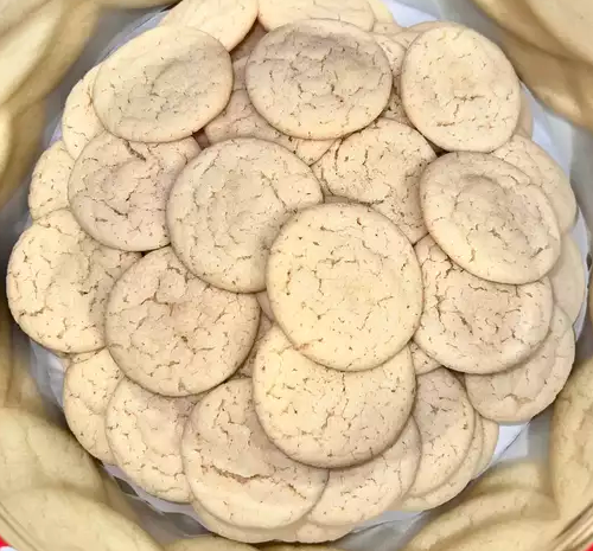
The round cookie located at (x=344, y=286) is approximately 76 millimetres in width.
The distance between the lens and the pale golden cookie located at (x=330, y=404) is 462 millimetres.
The straight-line distance between the pale golden cookie located at (x=330, y=404) and the round cookie located at (x=344, y=286) is 53 millimetres.
The longest side of the pale golden cookie located at (x=330, y=404) is approximately 69 millimetres.
